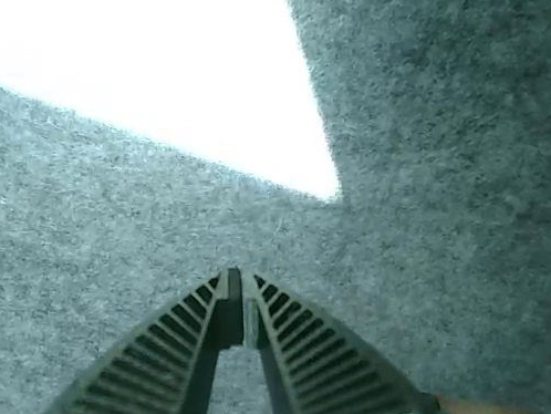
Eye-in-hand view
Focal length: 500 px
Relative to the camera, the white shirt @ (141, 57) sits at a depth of 7.7 inches.
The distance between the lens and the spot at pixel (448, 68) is 7.7 inches.
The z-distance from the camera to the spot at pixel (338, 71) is 7.7 inches.
